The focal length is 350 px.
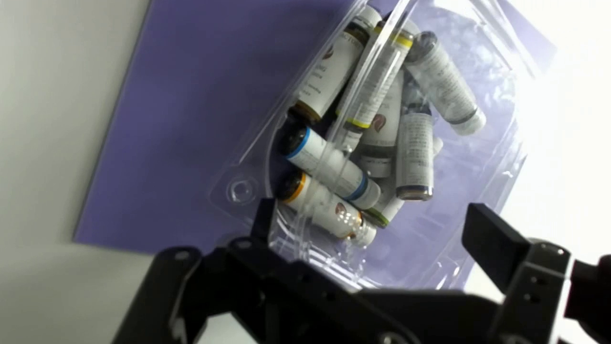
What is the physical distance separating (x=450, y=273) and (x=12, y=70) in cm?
35.3

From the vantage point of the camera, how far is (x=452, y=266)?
330mm

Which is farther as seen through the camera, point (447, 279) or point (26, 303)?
point (447, 279)

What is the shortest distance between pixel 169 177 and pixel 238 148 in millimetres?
44

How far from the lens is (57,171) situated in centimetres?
18.5

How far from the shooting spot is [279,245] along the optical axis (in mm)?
235

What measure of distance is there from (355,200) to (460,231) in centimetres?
14.7

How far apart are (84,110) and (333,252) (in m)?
0.178

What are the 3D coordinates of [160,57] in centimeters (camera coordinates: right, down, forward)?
(-8.1, -6.4, 19.3)

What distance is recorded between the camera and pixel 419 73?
21.7cm

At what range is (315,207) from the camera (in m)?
0.222

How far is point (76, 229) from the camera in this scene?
0.194 m

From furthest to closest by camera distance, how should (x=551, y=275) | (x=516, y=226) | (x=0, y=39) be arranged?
(x=516, y=226) → (x=0, y=39) → (x=551, y=275)

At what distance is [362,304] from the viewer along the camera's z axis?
81 mm

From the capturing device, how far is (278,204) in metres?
0.226

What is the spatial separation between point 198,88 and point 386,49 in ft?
0.365

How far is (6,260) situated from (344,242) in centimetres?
19.4

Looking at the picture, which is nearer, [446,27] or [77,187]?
[77,187]

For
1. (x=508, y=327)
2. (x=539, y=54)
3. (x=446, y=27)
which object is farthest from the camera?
(x=539, y=54)

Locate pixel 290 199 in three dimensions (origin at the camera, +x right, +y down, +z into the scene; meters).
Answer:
(-0.010, 0.016, 0.216)

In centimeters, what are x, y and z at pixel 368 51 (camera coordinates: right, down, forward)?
(3.6, -7.2, 20.7)

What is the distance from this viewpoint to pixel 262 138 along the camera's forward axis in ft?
0.735

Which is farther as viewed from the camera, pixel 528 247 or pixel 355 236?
pixel 355 236
